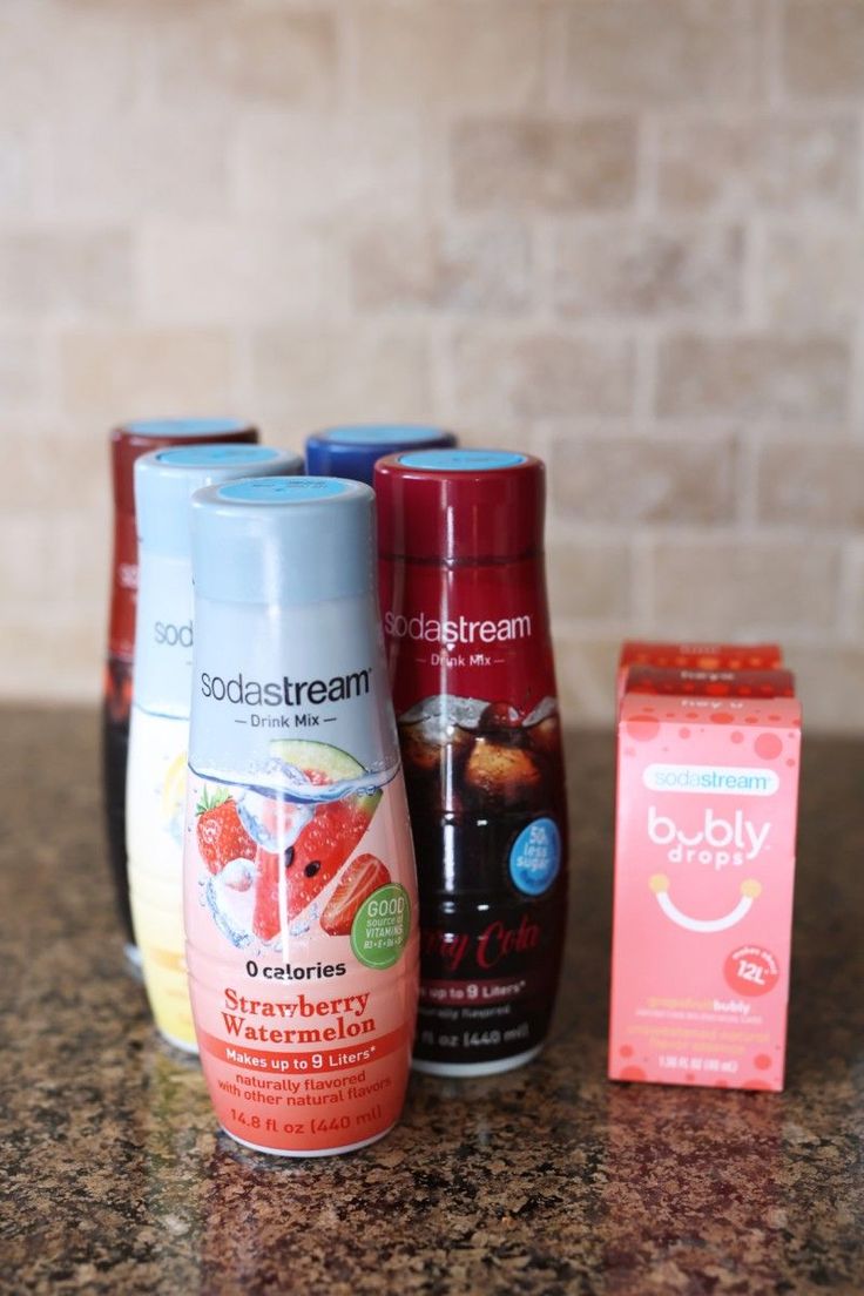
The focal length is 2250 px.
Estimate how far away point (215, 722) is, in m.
0.688
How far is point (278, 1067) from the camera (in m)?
0.703
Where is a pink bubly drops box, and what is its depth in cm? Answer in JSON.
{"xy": [702, 888], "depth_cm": 74.3}
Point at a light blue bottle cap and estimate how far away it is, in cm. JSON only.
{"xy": [284, 540], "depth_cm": 66.7}
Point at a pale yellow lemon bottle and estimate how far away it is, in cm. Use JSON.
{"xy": [167, 709], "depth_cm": 76.4}
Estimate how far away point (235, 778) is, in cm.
68.5
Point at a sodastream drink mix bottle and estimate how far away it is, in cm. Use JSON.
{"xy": [298, 824], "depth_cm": 68.2}
